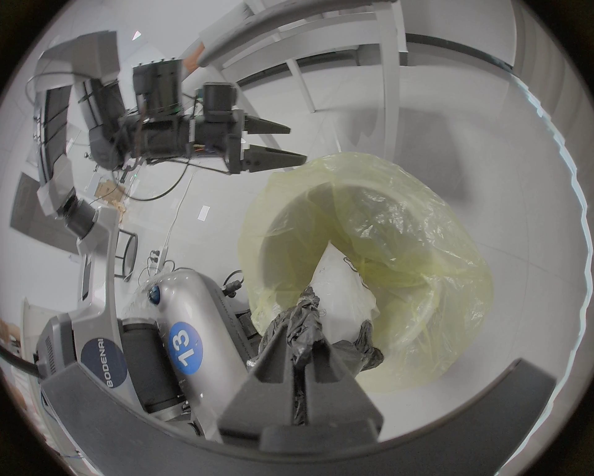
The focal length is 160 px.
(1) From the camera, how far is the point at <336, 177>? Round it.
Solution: 19 cm.
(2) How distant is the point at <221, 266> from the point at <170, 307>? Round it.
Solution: 32 cm.
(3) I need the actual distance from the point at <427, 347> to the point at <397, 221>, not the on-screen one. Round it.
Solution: 34 cm.
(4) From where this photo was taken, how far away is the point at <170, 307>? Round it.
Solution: 26 cm.
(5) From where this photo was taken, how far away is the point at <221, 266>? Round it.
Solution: 57 cm.
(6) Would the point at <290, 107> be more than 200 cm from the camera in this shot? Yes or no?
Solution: No.
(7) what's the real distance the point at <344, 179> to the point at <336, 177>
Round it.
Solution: 1 cm.
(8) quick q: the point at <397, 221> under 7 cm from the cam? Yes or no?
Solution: No.
